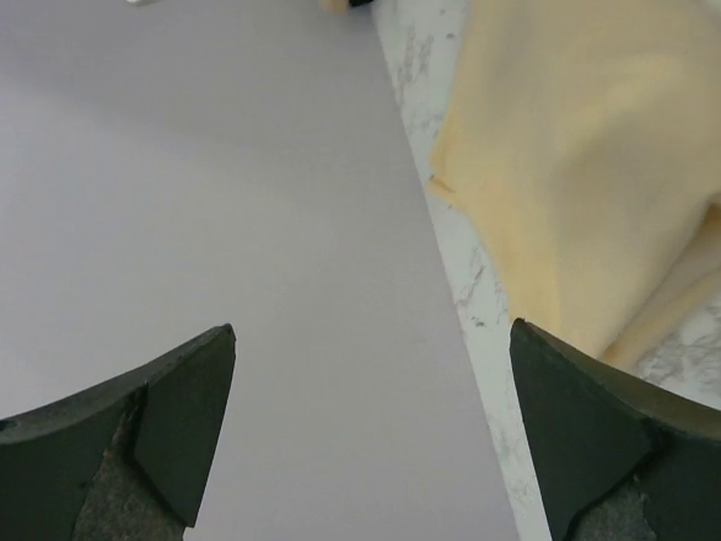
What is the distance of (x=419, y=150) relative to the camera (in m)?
0.565

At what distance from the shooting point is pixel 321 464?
0.504 metres

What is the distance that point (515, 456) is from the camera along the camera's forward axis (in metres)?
0.489

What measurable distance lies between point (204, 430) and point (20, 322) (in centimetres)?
46.0

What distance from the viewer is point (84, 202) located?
20.09 inches

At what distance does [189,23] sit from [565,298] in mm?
527

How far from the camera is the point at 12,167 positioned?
504 millimetres

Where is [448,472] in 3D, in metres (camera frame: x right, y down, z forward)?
(0.098, 0.223, 0.526)

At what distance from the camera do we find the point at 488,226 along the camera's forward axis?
34.7 centimetres

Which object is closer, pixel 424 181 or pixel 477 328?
pixel 477 328

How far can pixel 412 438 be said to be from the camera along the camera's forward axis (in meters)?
0.527

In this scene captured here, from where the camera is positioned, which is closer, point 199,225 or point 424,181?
point 199,225

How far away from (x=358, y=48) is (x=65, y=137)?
35.0 cm

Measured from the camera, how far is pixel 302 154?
565mm

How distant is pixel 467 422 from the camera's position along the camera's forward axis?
54.0 cm

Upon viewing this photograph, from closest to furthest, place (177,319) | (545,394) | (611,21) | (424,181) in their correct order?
(545,394) → (611,21) → (177,319) → (424,181)

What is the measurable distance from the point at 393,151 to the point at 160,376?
51.9cm

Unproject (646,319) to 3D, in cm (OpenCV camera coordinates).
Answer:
(15.7, 2.7, 25.8)

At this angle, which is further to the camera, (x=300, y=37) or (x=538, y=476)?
(x=300, y=37)

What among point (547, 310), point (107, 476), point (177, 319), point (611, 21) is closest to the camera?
point (107, 476)

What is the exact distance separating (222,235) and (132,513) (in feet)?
1.519

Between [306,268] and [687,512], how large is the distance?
0.490 m

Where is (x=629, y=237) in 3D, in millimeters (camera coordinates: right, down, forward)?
(127, -15, 222)
